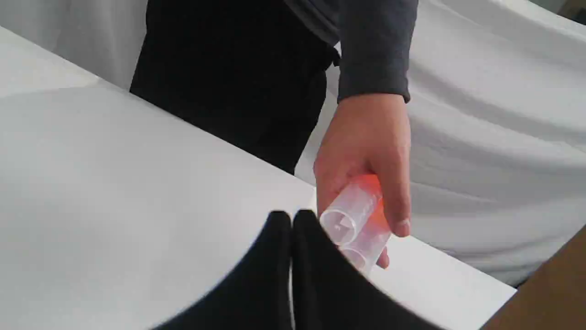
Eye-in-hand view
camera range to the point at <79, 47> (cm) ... 122.7
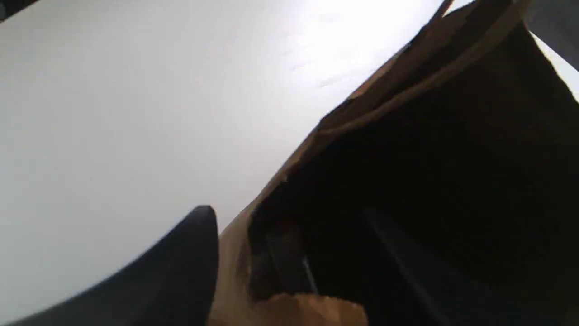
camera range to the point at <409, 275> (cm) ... 8.1
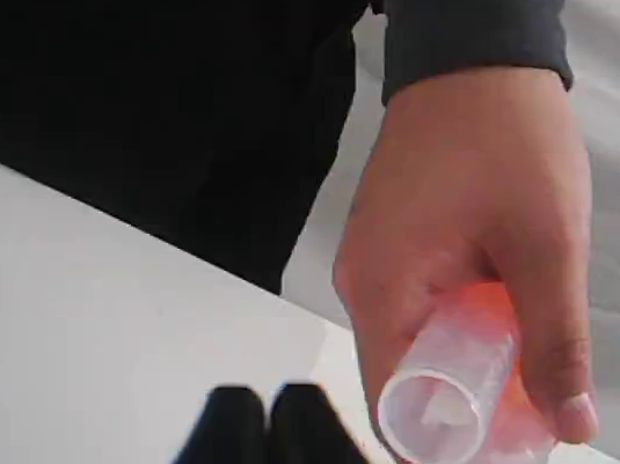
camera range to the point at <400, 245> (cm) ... 32.4
